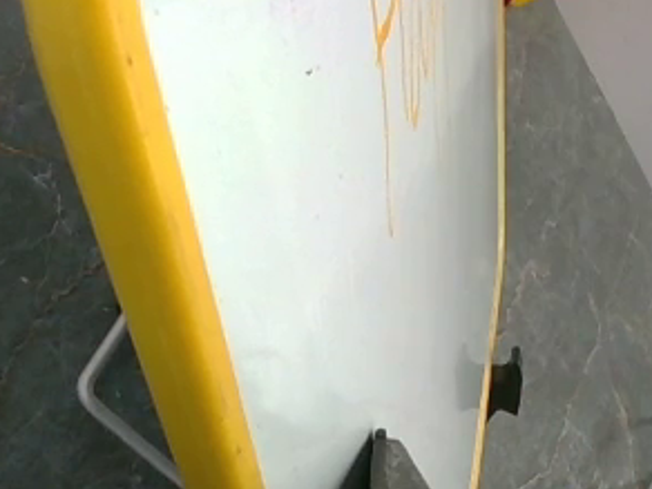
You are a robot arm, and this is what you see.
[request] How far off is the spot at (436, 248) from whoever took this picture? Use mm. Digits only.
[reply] 209
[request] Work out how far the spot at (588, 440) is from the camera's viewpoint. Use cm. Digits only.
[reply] 49.7
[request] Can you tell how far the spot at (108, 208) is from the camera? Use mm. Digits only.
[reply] 64
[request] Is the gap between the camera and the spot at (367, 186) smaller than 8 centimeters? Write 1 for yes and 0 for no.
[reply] 0
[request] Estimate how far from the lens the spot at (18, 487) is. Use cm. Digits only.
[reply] 23.4
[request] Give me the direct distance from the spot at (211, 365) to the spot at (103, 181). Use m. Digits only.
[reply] 0.018
